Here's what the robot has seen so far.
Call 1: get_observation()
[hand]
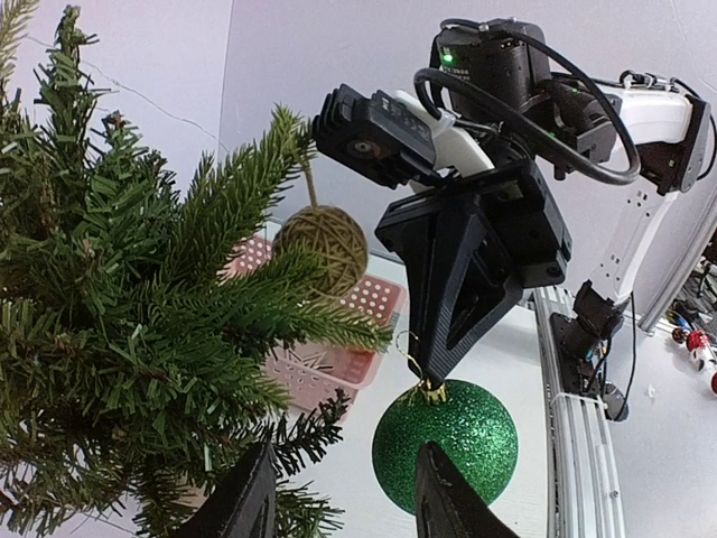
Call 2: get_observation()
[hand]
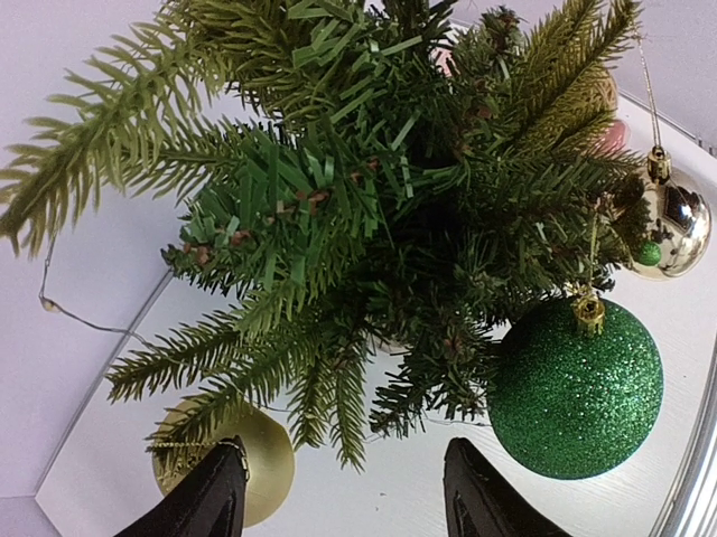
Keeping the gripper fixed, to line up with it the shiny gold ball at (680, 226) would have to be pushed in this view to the left.
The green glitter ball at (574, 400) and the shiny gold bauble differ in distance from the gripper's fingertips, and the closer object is the shiny gold bauble.
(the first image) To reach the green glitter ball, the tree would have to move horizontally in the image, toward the right.
